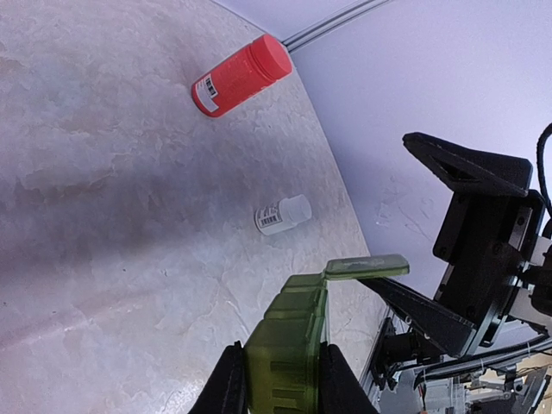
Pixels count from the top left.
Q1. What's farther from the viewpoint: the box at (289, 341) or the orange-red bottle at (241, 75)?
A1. orange-red bottle

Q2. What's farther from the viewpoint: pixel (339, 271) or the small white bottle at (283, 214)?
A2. small white bottle at (283, 214)

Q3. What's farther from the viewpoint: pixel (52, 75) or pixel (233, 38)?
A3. pixel (233, 38)

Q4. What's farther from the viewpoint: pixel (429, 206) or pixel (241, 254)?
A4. pixel (429, 206)

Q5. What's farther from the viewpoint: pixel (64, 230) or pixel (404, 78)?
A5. pixel (404, 78)

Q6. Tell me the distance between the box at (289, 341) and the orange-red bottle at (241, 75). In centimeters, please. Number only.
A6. 28

